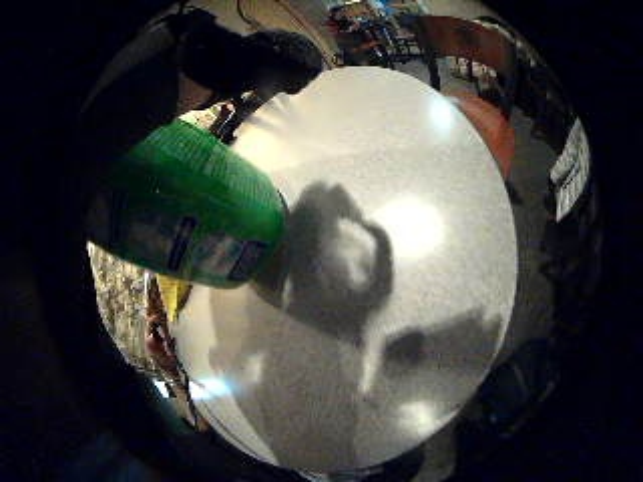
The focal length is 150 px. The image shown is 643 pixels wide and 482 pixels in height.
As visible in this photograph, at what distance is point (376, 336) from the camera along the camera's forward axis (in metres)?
0.06

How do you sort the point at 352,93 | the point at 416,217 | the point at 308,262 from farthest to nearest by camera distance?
the point at 352,93 > the point at 308,262 > the point at 416,217

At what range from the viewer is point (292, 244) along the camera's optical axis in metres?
0.10

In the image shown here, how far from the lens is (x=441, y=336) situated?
1.66 inches

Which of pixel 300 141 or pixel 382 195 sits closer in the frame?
pixel 382 195

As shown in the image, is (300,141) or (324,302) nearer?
(324,302)

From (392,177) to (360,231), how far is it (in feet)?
0.11

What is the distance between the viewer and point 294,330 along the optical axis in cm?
7.7

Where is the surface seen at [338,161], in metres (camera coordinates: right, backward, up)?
(0.008, -0.098, 0.047)

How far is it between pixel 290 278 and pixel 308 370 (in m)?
0.05

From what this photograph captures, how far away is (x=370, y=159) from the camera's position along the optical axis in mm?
85

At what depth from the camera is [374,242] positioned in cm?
7.0

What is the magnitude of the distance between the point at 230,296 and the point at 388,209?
145 mm

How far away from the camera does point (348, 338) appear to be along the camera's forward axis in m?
0.06

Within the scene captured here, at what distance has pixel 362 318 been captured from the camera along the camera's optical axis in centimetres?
6.1

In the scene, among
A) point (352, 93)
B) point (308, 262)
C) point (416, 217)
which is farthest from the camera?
point (352, 93)

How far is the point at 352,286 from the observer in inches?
2.69

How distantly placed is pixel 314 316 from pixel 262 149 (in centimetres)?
19.5

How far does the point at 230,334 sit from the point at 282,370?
0.226 feet

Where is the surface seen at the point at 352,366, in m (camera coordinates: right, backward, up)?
(0.012, -0.055, -0.061)

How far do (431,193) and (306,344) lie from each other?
0.10m

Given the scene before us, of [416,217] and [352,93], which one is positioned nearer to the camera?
[416,217]

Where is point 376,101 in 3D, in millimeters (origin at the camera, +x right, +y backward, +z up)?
(40, -97, 105)
